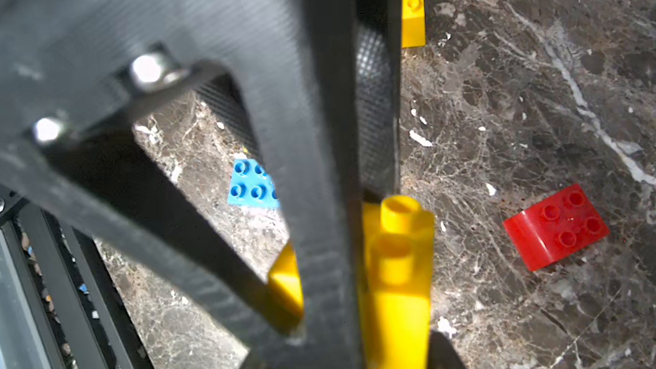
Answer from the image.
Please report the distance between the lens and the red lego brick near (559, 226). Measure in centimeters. Roughly 23.3 cm.
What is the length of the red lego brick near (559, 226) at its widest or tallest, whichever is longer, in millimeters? Somewhere around 50 mm.
